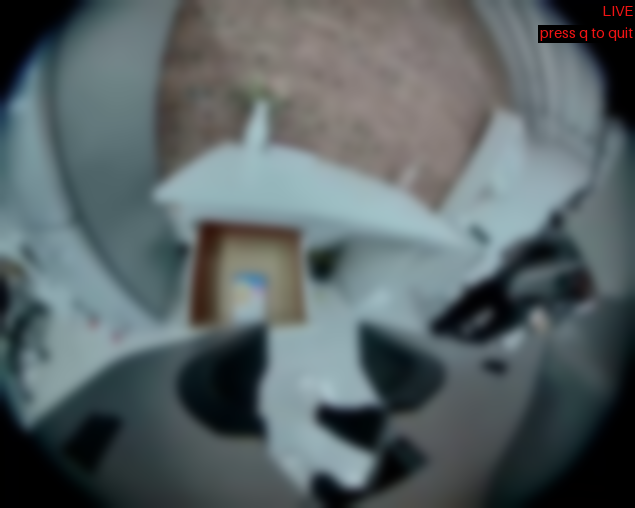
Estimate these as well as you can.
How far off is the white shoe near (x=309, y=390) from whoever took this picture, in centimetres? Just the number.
66.5
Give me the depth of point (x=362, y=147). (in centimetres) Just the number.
81.6
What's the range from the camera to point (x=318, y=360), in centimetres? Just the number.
80.0
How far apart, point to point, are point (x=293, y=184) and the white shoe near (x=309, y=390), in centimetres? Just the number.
101.4
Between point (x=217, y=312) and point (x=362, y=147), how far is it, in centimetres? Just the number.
111.8
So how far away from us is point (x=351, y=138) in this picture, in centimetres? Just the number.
76.0
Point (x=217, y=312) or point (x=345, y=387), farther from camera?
point (x=345, y=387)
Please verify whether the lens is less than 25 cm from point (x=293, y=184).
no
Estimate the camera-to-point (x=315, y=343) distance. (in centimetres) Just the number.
86.8
